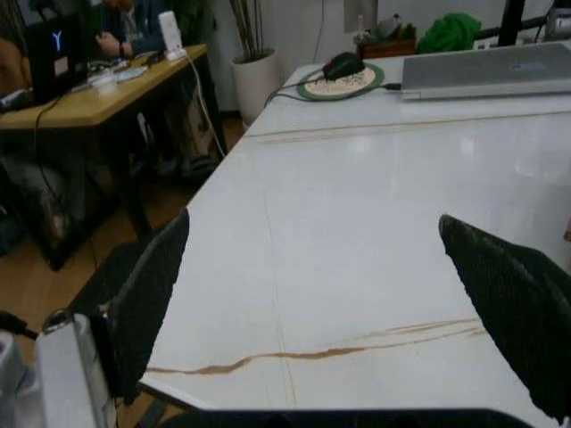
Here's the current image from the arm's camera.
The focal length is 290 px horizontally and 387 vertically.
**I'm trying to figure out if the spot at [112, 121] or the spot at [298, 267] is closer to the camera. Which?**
spot at [298, 267]

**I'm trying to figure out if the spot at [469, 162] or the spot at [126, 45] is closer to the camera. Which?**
spot at [469, 162]

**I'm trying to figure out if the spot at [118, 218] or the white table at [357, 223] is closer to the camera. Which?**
white table at [357, 223]

